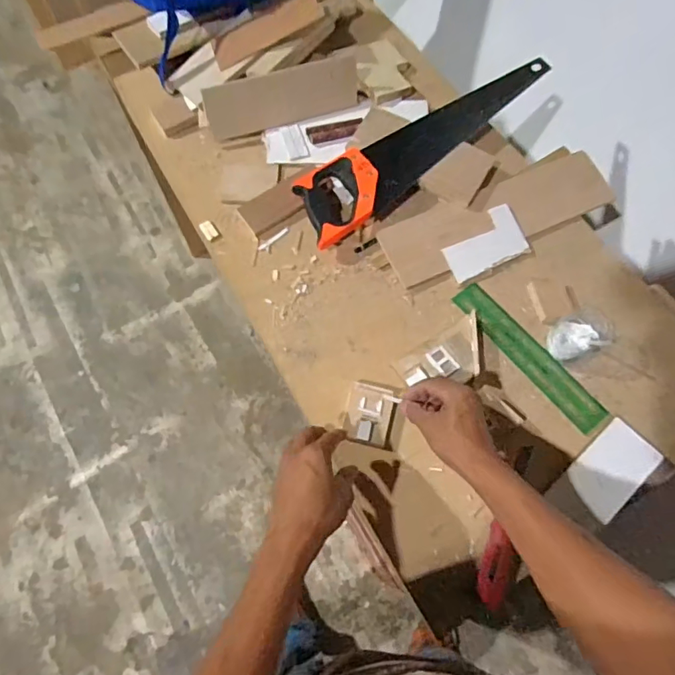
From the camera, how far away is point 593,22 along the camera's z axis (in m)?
1.143

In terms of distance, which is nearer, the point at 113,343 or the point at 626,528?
the point at 626,528

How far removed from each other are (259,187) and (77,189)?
1.395 metres

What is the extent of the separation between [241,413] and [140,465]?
1.086 feet

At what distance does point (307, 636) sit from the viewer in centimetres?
115.6

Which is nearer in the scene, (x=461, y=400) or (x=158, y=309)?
(x=461, y=400)

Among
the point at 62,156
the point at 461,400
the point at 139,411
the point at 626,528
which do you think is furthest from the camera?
the point at 62,156

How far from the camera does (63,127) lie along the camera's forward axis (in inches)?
78.79

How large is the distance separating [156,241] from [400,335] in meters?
1.343

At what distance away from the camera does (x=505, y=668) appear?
4.173 feet

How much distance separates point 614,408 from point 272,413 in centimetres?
103.5

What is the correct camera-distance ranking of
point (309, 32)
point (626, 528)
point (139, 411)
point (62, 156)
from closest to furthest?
point (309, 32), point (626, 528), point (139, 411), point (62, 156)

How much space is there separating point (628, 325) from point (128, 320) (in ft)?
4.833

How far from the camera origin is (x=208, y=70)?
0.855 meters

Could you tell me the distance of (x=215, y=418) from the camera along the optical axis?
4.982 feet

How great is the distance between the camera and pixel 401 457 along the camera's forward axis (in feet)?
2.166

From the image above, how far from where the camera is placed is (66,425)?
5.033ft

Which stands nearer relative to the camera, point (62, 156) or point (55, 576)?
point (55, 576)

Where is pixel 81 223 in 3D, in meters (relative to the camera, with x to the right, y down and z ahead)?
(-0.939, -0.420, 1.823)

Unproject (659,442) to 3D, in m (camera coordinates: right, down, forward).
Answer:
(0.432, 0.141, 0.666)

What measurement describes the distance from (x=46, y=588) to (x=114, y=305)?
0.865 meters

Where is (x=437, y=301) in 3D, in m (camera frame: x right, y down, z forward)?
(0.151, -0.054, 0.748)

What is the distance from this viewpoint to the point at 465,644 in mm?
1282
